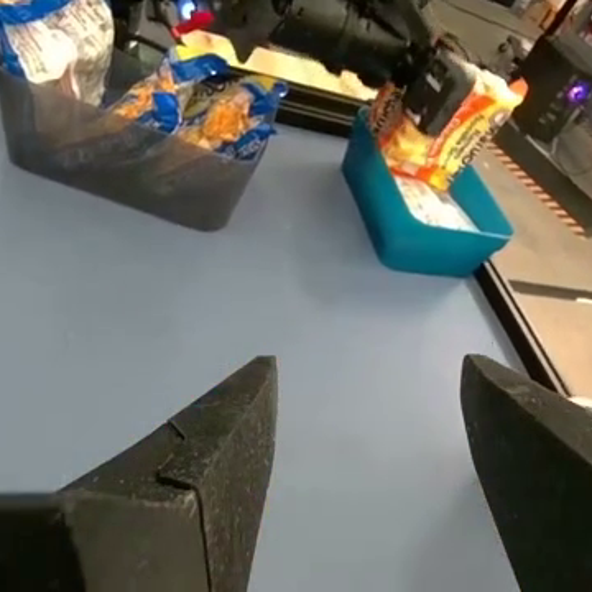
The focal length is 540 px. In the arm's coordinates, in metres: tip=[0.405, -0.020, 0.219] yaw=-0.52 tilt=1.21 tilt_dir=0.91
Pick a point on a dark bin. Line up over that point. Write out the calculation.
Dark bin: pixel (124, 157)
Going straight down, the gripper lands: below the image
Offset right in the image ≈ -0.114 m
Offset up in the image ≈ 0.288 m
Image right, in the arm's axes = (cos(yaw), sin(yaw)) = (cos(-0.52), sin(-0.52)) = (0.868, -0.497)
Image up, in the arm's axes = (-sin(yaw), cos(yaw)) = (0.497, 0.868)
Move = offset right × image right + offset up × image up = -0.114 × (0.868, -0.497) + 0.288 × (0.497, 0.868) = (0.044, 0.307) m
Goal = tip + move = (0.405, -0.020) + (0.044, 0.307) = (0.449, 0.287) m
Length of the move = √(0.044² + 0.307²) = 0.310 m
Lined up to begin with (within 0.02 m)? 0.310 ≥ 0.02, so no
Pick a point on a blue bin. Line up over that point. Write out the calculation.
Blue bin: pixel (426, 232)
Going straight down, the gripper lands: below the image
Offset right in the image ≈ 0.136 m
Offset up in the image ≈ 0.315 m
Image right, in the arm's axes = (cos(yaw), sin(yaw)) = (cos(-0.52), sin(-0.52)) = (0.868, -0.497)
Image up, in the arm's axes = (-sin(yaw), cos(yaw)) = (0.497, 0.868)
Move = offset right × image right + offset up × image up = 0.136 × (0.868, -0.497) + 0.315 × (0.497, 0.868) = (0.275, 0.206) m
Goal = tip + move = (0.405, -0.020) + (0.275, 0.206) = (0.680, 0.186) m
Length of the move = √(0.275² + 0.206²) = 0.344 m
Lined up to begin with (within 0.02 m)? 0.344 ≥ 0.02, so no
